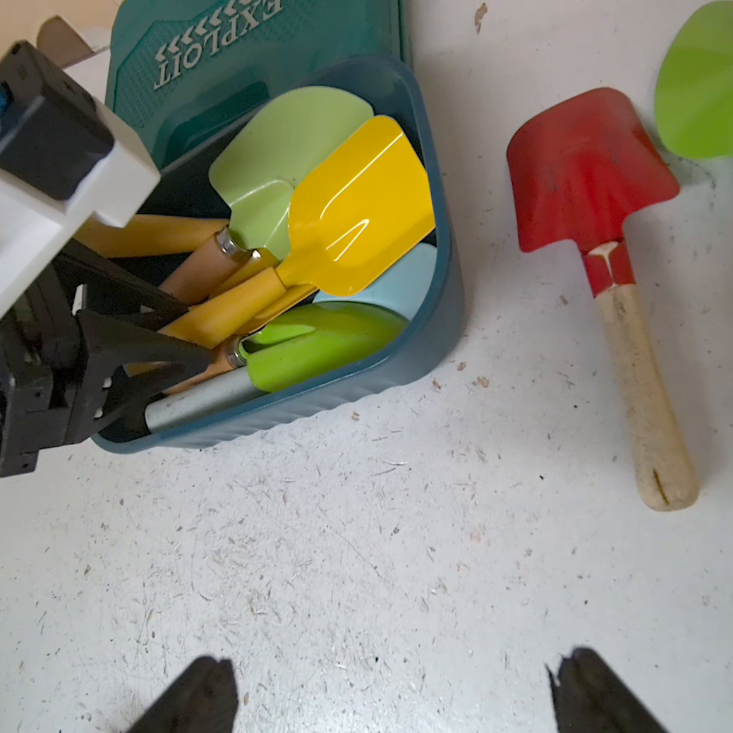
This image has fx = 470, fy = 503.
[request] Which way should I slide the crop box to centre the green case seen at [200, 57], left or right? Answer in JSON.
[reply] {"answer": "left"}
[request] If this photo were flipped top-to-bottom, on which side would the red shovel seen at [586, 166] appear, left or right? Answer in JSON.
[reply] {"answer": "right"}
